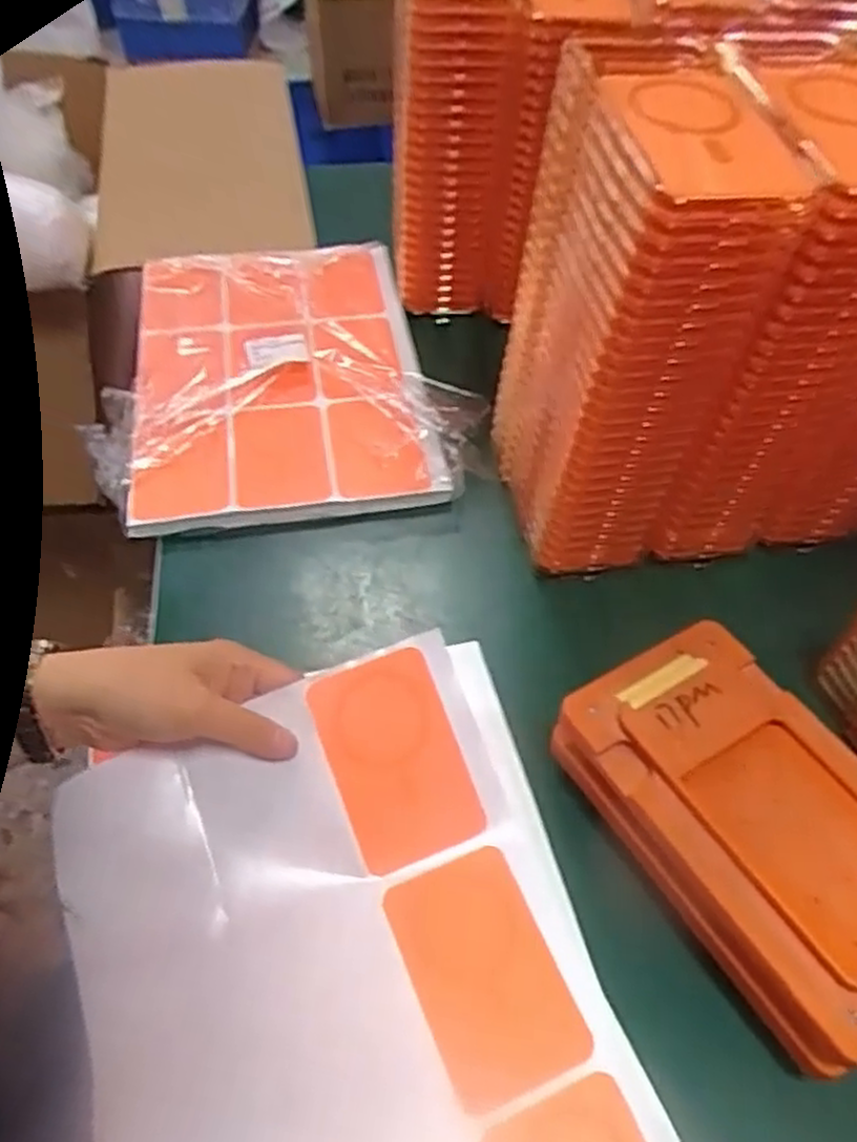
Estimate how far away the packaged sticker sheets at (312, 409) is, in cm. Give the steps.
Edges: (102, 399), (485, 401)
Actual span ≈ 32.5 cm
Span in the image = √((485 - 102)² + (401 - 399)²) = 383 px
Focal length ≈ 820 px
Depth = focal length × actual span / span in the image = 820 × 32.5 / 383 = 69.6 cm
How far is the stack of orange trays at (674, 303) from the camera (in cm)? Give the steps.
Edges: (678, 38), (580, 572)
Actual span ≈ 33.1 cm
Span in the image = √((678 - 580)² + (572 - 38)²) = 543 px
Depth = focal length × actual span / span in the image = 820 × 33.1 / 543 = 50.0 cm
